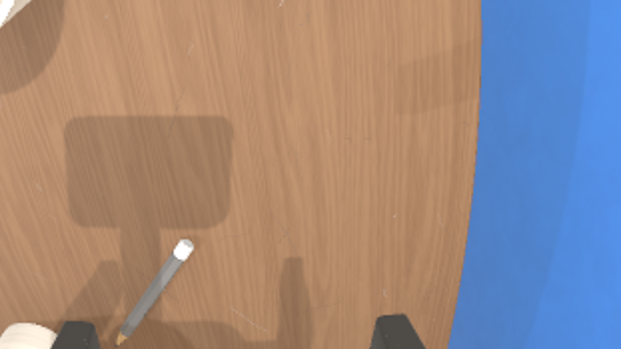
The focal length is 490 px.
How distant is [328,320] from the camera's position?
0.291 m

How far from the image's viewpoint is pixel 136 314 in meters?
0.256

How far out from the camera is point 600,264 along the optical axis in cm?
55.3

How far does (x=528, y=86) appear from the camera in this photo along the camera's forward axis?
0.675 meters

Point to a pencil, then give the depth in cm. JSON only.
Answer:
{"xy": [154, 290], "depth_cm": 25.0}

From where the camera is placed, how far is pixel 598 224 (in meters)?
0.553

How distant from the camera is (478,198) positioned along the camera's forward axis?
91.1 cm

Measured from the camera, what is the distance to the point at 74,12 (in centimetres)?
18.4

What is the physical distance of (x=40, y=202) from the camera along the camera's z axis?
8.76 inches
